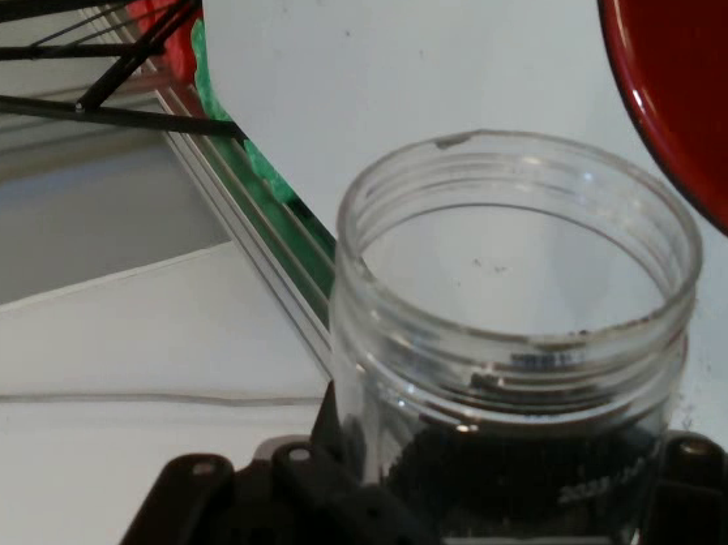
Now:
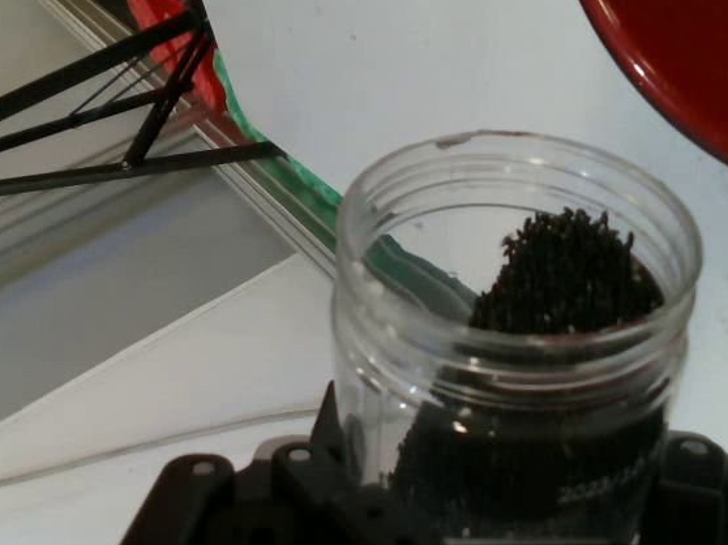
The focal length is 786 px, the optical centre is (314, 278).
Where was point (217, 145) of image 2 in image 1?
[175, 114]
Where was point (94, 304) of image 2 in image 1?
[10, 243]
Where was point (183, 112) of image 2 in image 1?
[147, 75]
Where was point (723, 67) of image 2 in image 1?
[721, 124]
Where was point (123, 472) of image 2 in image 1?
[1, 420]
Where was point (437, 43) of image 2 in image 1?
[431, 56]
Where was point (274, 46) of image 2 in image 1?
[262, 25]
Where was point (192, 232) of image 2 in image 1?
[129, 196]
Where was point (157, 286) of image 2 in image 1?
[80, 240]
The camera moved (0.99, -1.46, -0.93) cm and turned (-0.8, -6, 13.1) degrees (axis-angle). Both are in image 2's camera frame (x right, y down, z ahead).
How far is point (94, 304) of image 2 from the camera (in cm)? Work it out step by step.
Same point in image 1: (10, 243)
Lens distortion: small
Without the rotation = (10, 243) rotated by (0.8, 6, -13.1) degrees = (99, 292)
Disparity in y = 292 - 304 = -12 px
Pixels from centre = 292 - 278 = 14 px
Depth = (focal length * move down - pixels from centre * move ahead) / disparity = (786 * (-1.46) - 14 * (-0.93)) / (-12) = (-1147.56 - (-13.02)) / (-12) = -1134.54 / (-12) = 94.5 cm
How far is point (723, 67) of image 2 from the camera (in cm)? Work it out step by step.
Same point in image 1: (721, 124)
Lens distortion: small
Without the rotation = (721, 124) rotated by (0.8, 6, -13.1) degrees = (782, -1)
Disparity in y = -1 - 67 = -68 px
Pixels from centre = -1 - 278 = -279 px
Depth = (focal length * move down - pixels from centre * move ahead) / disparity = (786 * (-1.46) - (-279) * (-0.93)) / (-68) = (-1147.56 - 259.47) / (-68) = -1407.03 / (-68) = 20.7 cm
